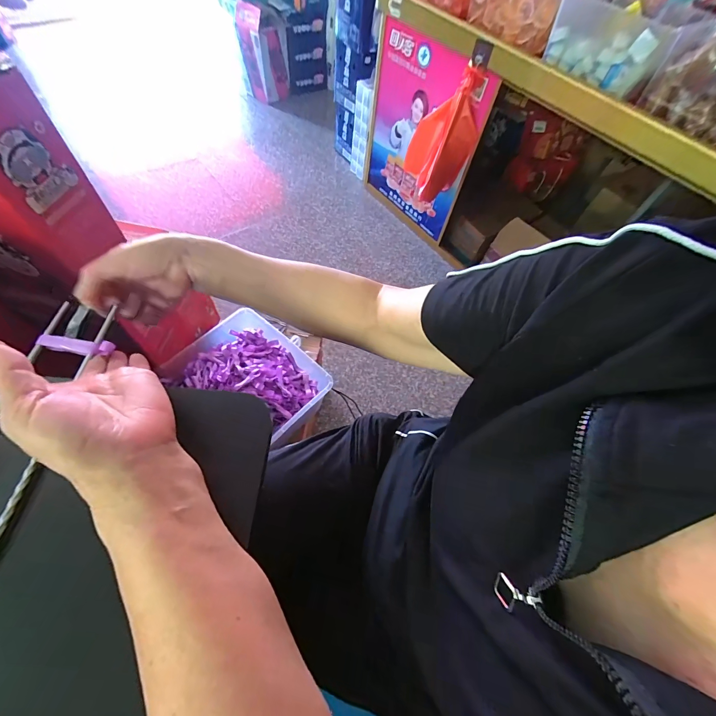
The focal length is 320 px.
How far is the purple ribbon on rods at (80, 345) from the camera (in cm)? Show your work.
Edges: (36, 341), (114, 351)
Actual size ≈ 7.1 cm
Size in the image = √((114 − 36)² + (351 − 341)²) = 79 px
Distance from the camera = focal length × actual size ÷ size in the image = 320 × 7.1 ÷ 79 = 28.8 cm
